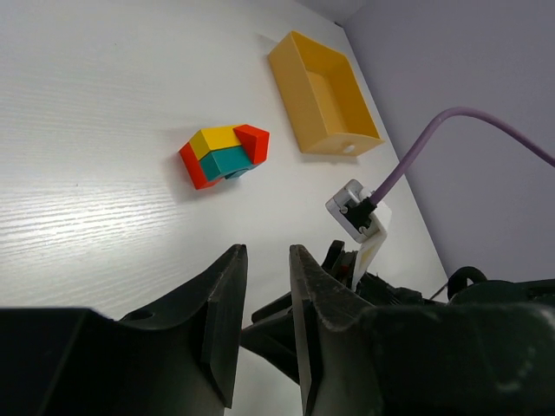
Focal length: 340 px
Query: Is the teal block @ column 220, row 164 small enough across to fit a 0.6 inches opening? Answer yes or no.
Result: No.
Query: Give the depth of the red block @ column 255, row 139 relative to the camera. No need to be exact. Tell me briefly.
Result: Looks like 15 inches.
Query: Find the distance between the yellow block @ column 211, row 139 and the camera. No need to be exact. Tell me briefly.
Result: Looks like 14 inches.
Query: Planning a pinch grasp: is the red block @ column 255, row 139 narrower than the 0.8 inches finger gap? Answer yes or no.
Result: No.
Query: dist the yellow block @ column 211, row 139 to the red block @ column 255, row 139? No need to be exact. Tell me briefly.
Result: roughly 2 inches
